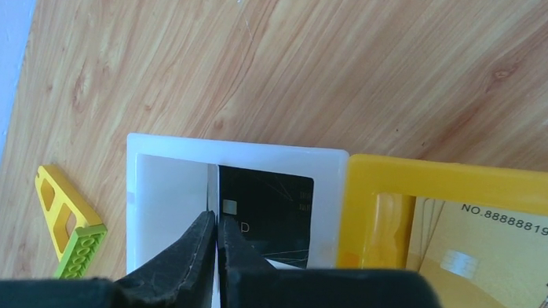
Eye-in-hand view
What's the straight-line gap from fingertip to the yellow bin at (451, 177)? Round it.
Approximately 9 cm.

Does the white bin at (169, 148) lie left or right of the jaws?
Left, as far as I can tell.

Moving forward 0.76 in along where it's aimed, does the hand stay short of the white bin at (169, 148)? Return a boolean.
true

